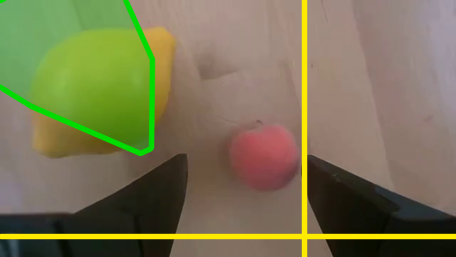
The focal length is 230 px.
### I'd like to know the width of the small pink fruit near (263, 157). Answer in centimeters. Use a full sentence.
The small pink fruit near (263, 157) is roughly 3.4 cm across.

